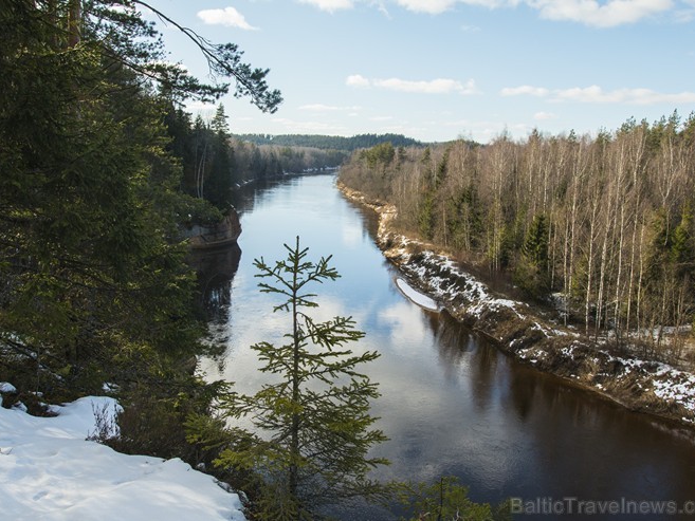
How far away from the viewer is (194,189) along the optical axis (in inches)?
1873

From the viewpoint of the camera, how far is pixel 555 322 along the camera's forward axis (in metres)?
27.3

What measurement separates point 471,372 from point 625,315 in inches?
376

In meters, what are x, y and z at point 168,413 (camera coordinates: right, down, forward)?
(-3.05, 2.62, 8.48)

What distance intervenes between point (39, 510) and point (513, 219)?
39.7m

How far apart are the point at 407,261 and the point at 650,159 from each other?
21.9 m

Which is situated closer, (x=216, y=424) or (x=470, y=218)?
(x=216, y=424)

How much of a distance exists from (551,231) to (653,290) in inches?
341

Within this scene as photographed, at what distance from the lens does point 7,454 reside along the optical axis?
5872 mm

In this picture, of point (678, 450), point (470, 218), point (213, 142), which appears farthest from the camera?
point (213, 142)

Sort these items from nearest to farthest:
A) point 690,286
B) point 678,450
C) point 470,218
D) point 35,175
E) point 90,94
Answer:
1. point 35,175
2. point 90,94
3. point 678,450
4. point 690,286
5. point 470,218

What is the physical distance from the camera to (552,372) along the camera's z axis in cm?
2327

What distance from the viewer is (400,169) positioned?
79.5 meters

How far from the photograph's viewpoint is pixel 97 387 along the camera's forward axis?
29.4ft

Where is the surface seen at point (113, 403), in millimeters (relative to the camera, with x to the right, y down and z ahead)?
(-4148, 2537, 8837)

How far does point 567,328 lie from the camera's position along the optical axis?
26252mm

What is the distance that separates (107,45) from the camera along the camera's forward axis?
10.6 m

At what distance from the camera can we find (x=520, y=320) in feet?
88.6

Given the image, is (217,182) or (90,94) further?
(217,182)

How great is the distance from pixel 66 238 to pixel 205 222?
3785 centimetres

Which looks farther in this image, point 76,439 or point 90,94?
point 90,94

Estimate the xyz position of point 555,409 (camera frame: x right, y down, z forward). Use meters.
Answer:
(8.55, 6.11, 20.05)

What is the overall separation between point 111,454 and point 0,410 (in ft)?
5.98
